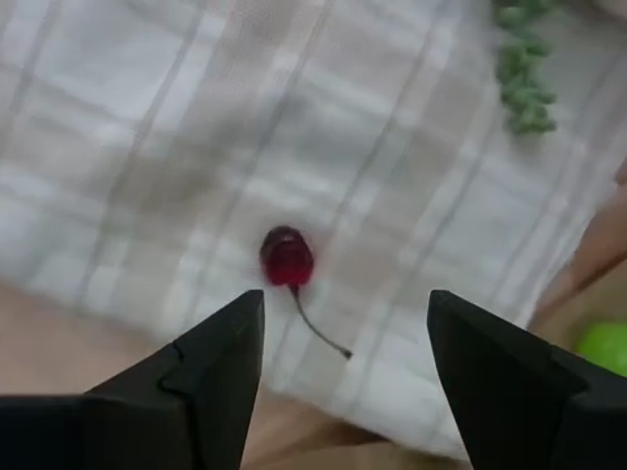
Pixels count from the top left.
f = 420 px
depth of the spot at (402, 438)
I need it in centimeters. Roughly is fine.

18 cm.

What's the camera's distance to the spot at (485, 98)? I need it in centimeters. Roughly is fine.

16 cm.

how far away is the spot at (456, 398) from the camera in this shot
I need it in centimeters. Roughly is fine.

9 cm.

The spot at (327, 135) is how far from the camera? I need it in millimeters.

157 mm.

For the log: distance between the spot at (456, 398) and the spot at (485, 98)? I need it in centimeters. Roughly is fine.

12 cm.

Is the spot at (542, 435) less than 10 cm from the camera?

Yes.

